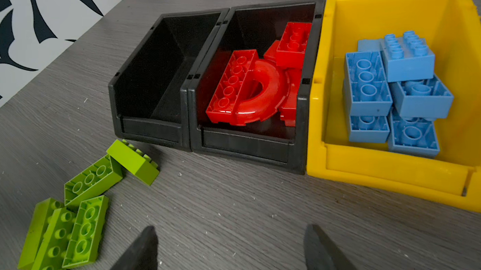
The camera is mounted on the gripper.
Which direction, right or left, takes the gripper closer to the blue legos at [423, 106]? -> right
depth relative to the camera, the red legos at [249, 88] vs the blue legos at [423, 106]: farther or closer? -> farther
Is the red legos in line with the gripper's direction of pointing to within 0.013 m? Yes or no? -> no
